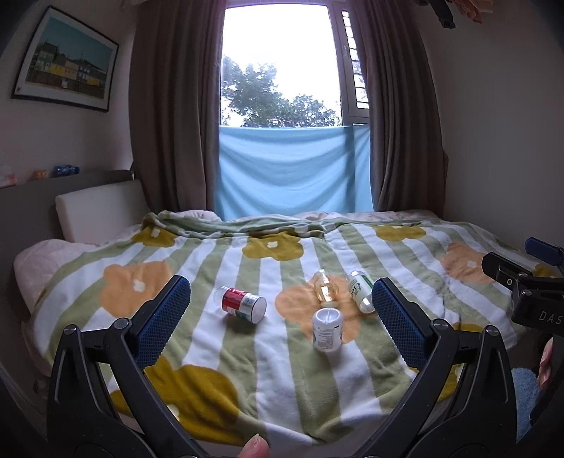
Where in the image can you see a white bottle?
(328, 329)

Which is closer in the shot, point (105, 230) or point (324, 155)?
point (105, 230)

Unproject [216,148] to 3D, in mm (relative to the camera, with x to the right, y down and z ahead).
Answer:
(-407, -419, 1262)

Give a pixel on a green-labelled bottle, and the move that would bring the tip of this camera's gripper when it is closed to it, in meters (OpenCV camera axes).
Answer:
(361, 291), offset (0.188, 0.142, 0.339)

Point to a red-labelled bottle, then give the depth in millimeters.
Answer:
(243,304), 457 millimeters

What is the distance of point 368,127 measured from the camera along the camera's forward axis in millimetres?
1373

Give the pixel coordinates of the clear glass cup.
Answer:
[326,285]

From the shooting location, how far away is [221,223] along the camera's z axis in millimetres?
1033

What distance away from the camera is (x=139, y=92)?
1028mm

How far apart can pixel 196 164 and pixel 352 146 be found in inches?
40.91

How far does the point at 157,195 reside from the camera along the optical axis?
1.211 meters

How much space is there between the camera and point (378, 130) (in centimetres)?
123.7

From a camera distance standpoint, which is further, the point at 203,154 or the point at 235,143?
the point at 235,143

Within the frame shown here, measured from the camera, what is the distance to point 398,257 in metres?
0.703

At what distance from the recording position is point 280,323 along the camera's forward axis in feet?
1.506

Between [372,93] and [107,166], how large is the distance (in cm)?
172.1

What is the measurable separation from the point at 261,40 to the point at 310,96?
59.2 centimetres

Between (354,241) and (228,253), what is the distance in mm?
501

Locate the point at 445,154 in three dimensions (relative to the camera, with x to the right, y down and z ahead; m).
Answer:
(1.144, -0.433, 1.170)

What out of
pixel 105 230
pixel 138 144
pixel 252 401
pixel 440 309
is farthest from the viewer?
pixel 138 144

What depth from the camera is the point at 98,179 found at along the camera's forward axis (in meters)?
0.825
